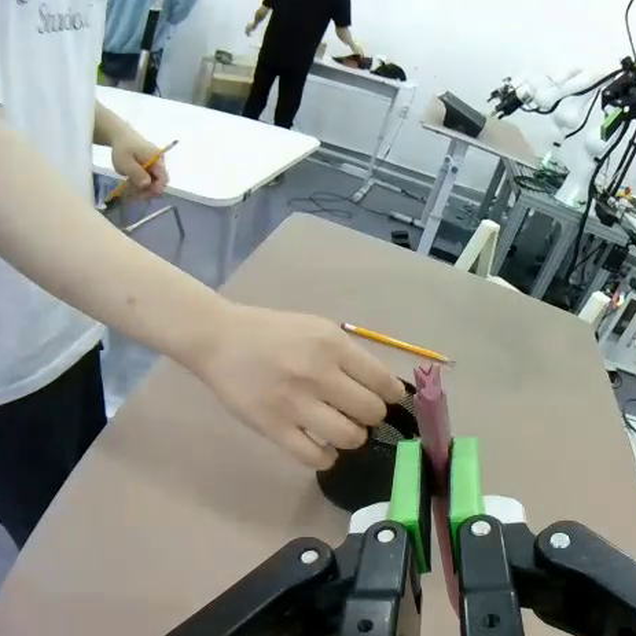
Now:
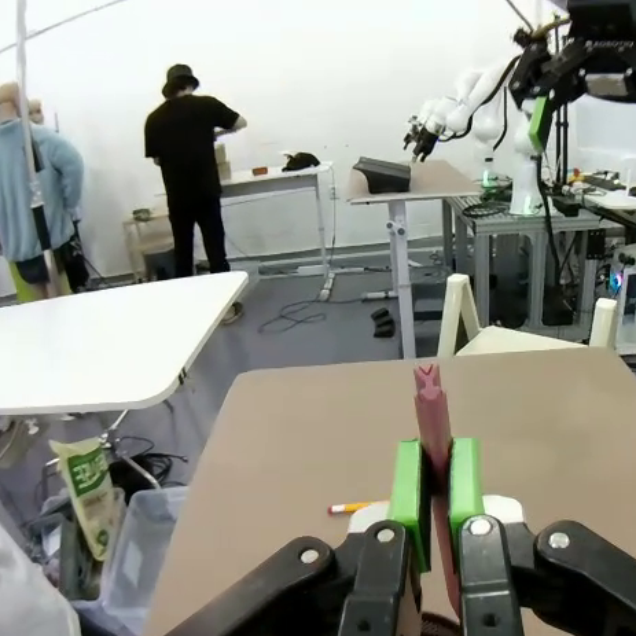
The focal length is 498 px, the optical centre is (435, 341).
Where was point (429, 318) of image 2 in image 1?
[443, 257]
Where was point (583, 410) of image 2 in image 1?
[550, 349]
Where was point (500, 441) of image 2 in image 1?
[481, 339]
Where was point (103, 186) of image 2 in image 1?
[202, 17]
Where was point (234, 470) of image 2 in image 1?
[273, 272]
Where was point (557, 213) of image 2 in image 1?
[594, 216]
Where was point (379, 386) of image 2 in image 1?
[404, 265]
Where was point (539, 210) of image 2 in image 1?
[580, 206]
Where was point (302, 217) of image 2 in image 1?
[368, 121]
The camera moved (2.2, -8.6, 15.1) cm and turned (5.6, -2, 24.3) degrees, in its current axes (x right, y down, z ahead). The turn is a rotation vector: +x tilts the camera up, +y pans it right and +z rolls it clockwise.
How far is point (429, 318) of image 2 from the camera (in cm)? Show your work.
Match in image 1: (443, 257)
Lens distortion: small
With the camera's turn undone = (443, 257) rotated by (-5.6, 2, -24.3) degrees = (435, 305)
Shift in y = 305 − 318 = -13 px
Pixels from centre = 305 − 341 = -36 px
Depth = (focal length × move down − pixels from centre × move ahead) ÷ shift = (498 × (-8.6) − (-36) × 15.1) ÷ (-13) = (-4282.8 − (-543.6)) ÷ (-13) = -3739.2 ÷ (-13) = 287.6 cm
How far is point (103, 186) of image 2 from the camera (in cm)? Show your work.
Match in image 1: (202, 17)
Lens distortion: too large to triangulate
Depth by eye ≈ 339.2 cm
